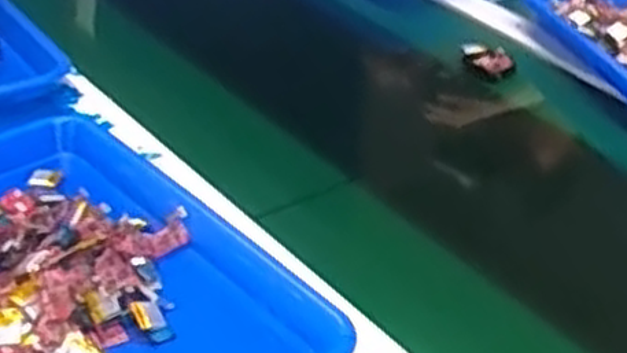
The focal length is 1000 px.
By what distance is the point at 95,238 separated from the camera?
0.641 m

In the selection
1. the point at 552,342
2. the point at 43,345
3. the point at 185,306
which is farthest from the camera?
the point at 552,342

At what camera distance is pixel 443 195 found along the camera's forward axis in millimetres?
1475

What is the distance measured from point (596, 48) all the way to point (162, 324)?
521mm

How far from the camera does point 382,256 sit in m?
0.745

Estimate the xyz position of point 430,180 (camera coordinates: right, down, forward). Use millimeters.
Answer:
(172, 7, 1484)

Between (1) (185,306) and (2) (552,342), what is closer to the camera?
(1) (185,306)

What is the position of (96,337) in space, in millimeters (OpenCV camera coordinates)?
(-128, 95, 589)

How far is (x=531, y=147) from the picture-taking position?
1386 mm

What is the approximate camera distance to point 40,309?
57.5cm

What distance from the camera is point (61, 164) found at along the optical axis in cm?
74.3

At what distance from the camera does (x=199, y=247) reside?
673 mm

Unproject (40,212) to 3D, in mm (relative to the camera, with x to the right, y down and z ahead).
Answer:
(-175, 23, 647)

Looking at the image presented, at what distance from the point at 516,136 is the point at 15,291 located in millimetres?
915

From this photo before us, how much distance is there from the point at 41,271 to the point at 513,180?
0.975 metres

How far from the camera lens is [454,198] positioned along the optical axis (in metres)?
1.476

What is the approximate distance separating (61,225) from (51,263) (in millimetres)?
42

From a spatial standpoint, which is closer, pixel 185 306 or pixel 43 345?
pixel 43 345

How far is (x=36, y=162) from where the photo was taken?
0.735 meters

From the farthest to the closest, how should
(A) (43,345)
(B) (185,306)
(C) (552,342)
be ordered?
(C) (552,342) > (B) (185,306) > (A) (43,345)

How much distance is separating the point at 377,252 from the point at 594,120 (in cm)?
29.1
